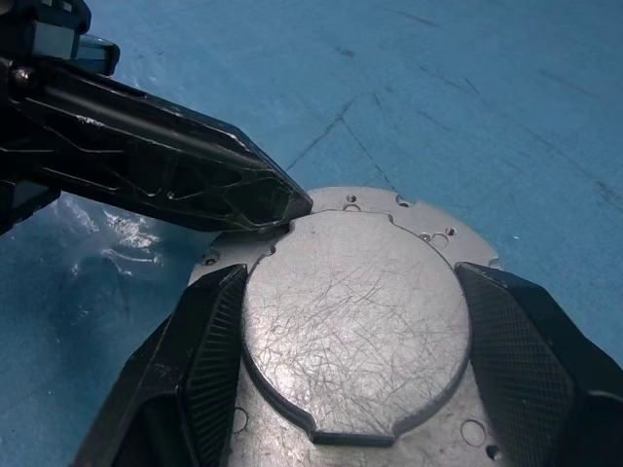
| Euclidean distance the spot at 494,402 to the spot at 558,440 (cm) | 1.7 |
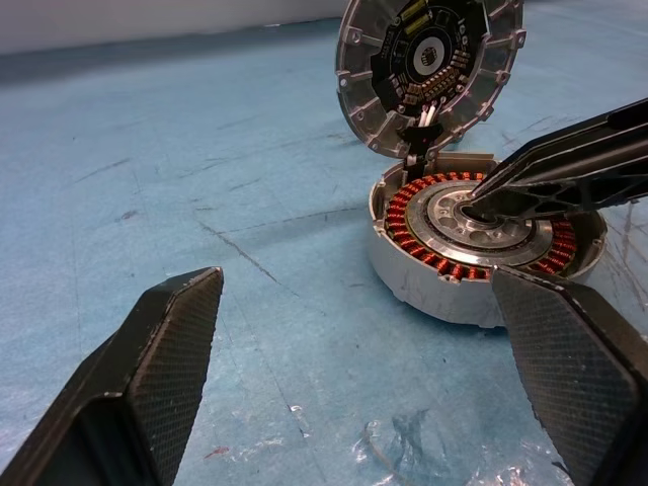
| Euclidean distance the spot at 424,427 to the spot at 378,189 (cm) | 10.0 |
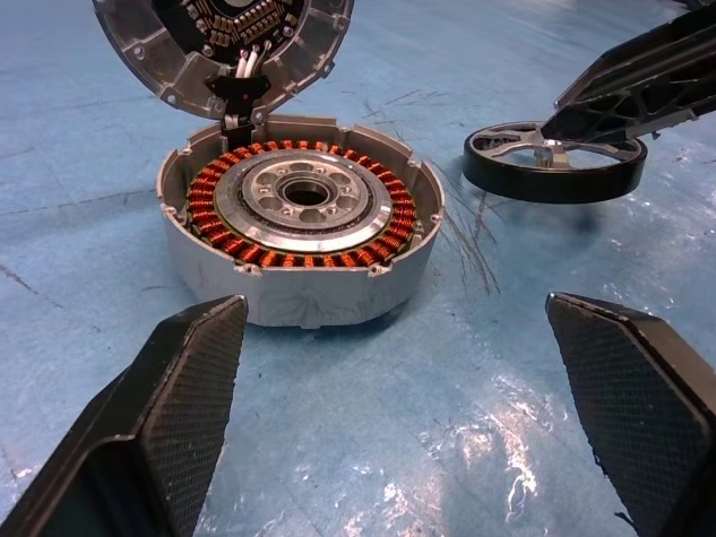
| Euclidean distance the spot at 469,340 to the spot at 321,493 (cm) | 7.1 |
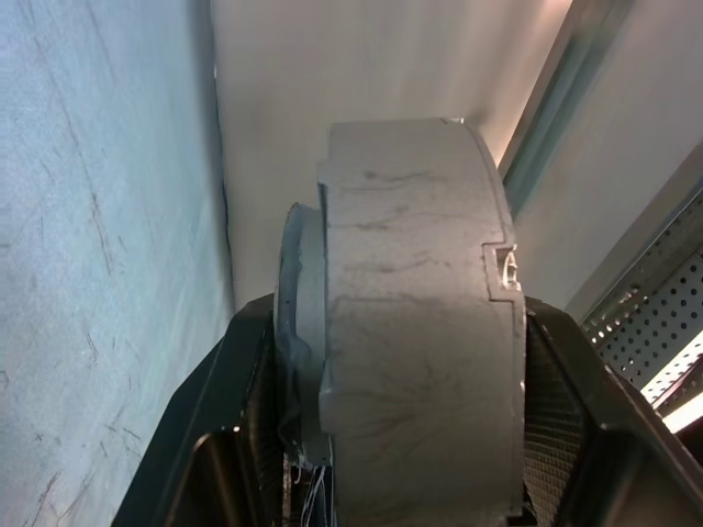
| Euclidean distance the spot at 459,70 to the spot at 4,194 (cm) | 49.9 |
